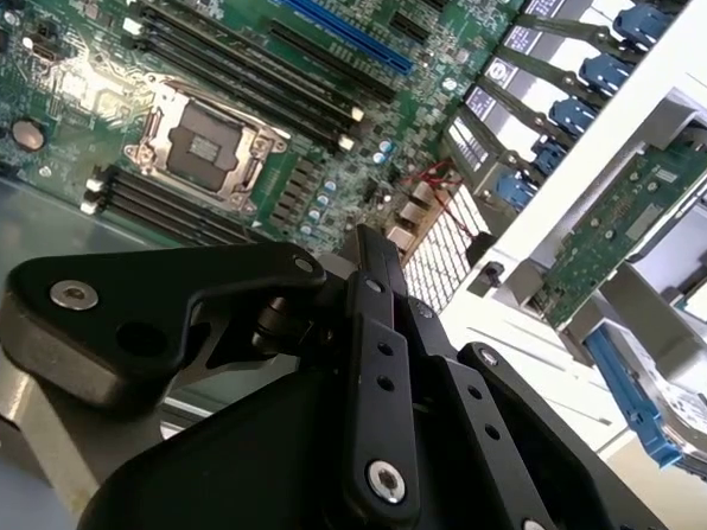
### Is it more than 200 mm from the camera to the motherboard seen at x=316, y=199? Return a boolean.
True

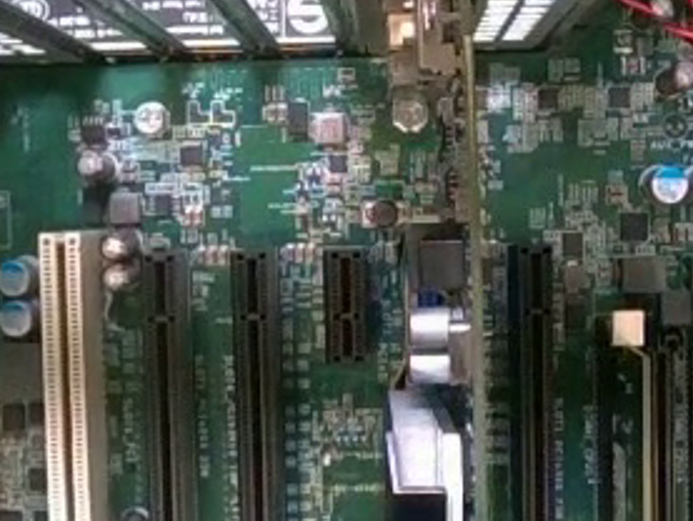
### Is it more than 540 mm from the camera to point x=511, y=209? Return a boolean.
False

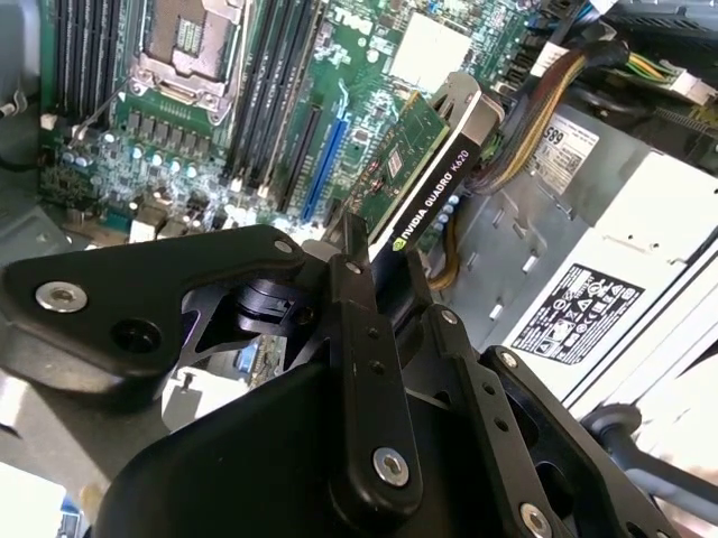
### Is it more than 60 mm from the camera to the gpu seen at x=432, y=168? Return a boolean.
True

